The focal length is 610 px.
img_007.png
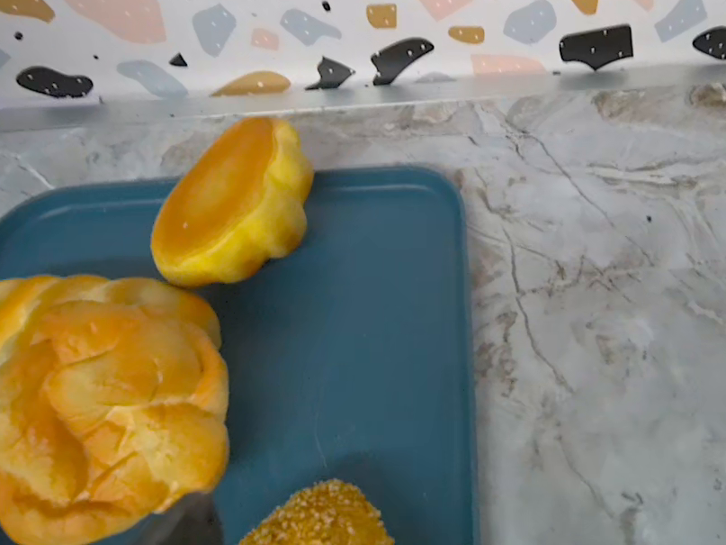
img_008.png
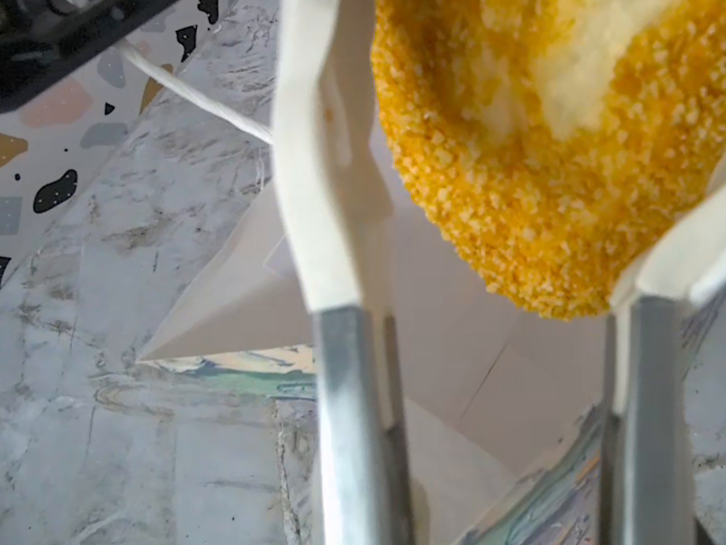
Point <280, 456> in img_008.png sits 47 cm from the camera.
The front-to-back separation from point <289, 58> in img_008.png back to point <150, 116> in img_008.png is 57 cm.
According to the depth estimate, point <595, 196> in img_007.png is 35 cm from the camera.
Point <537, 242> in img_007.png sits 34 cm from the camera.
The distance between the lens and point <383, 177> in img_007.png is 38 cm.
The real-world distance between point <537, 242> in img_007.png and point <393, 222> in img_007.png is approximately 9 cm.
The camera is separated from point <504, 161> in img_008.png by 11 cm.
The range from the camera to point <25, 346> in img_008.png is 61 cm.
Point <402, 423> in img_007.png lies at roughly 30 cm from the camera.
